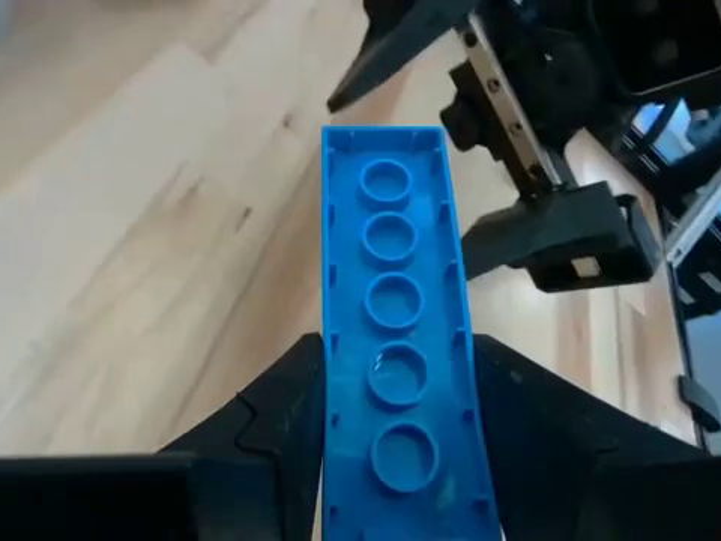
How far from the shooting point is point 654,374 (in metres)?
0.42

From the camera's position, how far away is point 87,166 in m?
0.21

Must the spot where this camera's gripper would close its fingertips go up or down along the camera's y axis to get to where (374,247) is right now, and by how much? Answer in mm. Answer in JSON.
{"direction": "up", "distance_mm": 26}

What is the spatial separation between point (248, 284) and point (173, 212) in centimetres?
4.7

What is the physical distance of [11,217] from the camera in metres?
0.18

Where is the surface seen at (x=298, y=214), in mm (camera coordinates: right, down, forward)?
(-34, -30, 263)

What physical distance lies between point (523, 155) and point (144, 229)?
166 millimetres

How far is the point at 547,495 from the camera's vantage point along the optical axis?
0.07m

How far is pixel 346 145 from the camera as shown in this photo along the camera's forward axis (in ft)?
0.42

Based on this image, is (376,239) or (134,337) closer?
(376,239)

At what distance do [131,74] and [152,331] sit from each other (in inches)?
5.22

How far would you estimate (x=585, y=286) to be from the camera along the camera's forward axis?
22.3 cm

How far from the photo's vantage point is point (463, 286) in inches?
4.19

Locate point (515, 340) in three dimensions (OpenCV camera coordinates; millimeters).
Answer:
(104, 47, 327)

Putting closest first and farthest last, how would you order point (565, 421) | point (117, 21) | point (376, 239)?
point (565, 421)
point (376, 239)
point (117, 21)

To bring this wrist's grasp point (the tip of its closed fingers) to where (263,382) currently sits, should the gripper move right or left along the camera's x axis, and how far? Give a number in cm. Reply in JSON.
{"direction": "left", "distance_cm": 2.5}

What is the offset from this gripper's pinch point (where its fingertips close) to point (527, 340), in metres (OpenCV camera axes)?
(0.106, 0.028, 0.225)

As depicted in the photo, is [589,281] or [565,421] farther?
[589,281]

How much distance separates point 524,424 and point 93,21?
270 mm

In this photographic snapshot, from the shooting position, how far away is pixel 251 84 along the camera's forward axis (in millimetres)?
284

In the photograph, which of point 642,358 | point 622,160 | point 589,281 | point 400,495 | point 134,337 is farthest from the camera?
point 622,160

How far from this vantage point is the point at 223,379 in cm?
20.1

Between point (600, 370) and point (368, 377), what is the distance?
0.34m

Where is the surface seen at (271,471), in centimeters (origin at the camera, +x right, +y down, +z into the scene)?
(-1.1, 2.4, 5.7)

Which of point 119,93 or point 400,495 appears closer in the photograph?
point 400,495

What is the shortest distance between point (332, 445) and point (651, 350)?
1.438ft

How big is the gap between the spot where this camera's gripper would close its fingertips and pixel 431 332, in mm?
11
